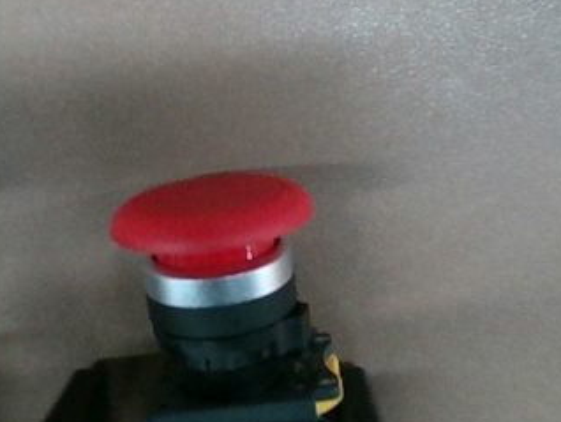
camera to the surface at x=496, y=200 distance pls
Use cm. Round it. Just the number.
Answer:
15
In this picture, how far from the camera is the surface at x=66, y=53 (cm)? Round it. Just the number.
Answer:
15
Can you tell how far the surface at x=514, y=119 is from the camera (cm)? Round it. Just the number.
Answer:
15
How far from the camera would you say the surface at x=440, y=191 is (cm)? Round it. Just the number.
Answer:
15
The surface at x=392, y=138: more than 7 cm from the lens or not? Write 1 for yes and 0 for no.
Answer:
1
